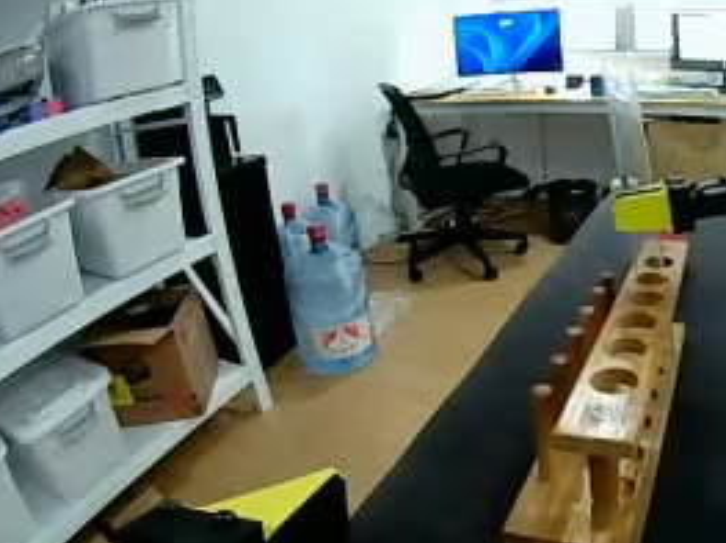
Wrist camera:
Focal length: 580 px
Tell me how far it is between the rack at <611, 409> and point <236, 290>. 1.54 m
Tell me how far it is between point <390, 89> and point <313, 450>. 1.44 m
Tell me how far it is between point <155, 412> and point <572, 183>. 2.11 m
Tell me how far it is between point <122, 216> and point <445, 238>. 1.66 m
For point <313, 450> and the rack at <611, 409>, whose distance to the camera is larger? Point <313, 450>
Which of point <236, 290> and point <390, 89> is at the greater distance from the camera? Point <390, 89>
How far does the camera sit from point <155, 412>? 1.51 m
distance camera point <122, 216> 1.33 m
